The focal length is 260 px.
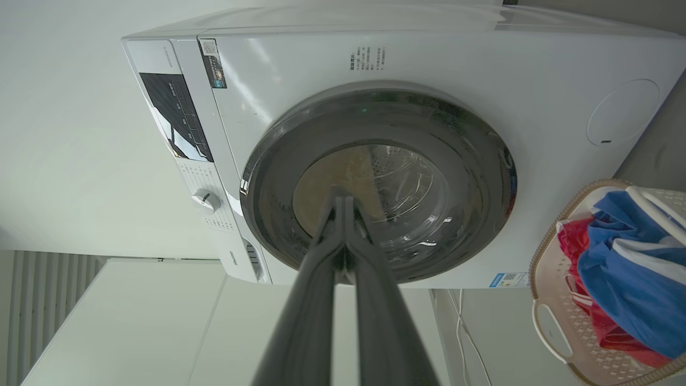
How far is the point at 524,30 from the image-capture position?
1.094 ft

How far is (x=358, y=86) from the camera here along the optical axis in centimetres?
35.7

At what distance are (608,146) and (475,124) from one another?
0.280m

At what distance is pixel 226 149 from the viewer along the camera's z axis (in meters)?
0.460

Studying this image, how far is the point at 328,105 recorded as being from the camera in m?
0.345

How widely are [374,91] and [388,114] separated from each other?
0.038 meters

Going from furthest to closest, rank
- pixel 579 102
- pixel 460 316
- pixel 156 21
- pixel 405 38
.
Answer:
1. pixel 460 316
2. pixel 156 21
3. pixel 579 102
4. pixel 405 38

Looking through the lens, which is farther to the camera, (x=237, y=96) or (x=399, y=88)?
(x=237, y=96)

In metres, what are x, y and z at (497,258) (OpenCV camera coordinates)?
(0.373, 0.162, 0.623)

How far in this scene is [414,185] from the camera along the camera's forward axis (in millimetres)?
531

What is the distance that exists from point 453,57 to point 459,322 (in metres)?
1.288

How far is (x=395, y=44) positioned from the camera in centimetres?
34.5

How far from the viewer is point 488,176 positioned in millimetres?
420

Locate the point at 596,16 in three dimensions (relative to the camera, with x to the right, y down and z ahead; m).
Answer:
(0.539, -0.365, 0.523)

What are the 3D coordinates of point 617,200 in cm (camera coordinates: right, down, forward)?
(42.0, 1.5, 38.3)

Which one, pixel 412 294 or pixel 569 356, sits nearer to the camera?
pixel 569 356

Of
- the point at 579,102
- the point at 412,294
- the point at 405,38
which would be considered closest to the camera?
the point at 405,38

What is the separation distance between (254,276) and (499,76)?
0.675 meters

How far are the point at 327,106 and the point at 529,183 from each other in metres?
0.402

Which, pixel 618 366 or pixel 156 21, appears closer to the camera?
pixel 618 366

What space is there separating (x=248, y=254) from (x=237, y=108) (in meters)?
0.377

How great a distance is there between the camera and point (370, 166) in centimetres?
50.0

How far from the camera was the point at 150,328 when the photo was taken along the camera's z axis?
1.351 meters
